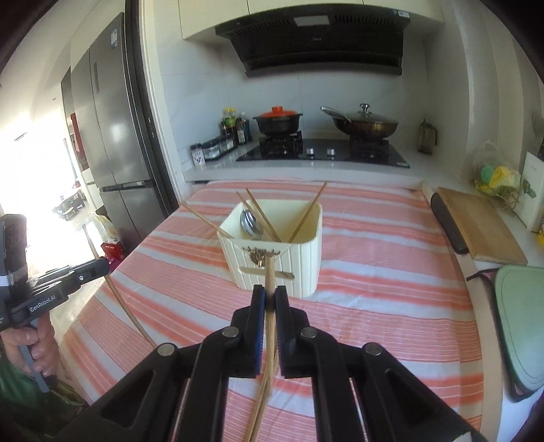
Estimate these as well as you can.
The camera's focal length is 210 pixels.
distance camera to point column 155, row 174:
889 millimeters.
point column 238, row 149 z distance from camera:
1108 millimeters.
excess range of point column 396, row 205 relative to point column 434, row 262:
195 millimeters.
camera-to-point column 337, row 162 distance:
744 millimeters.
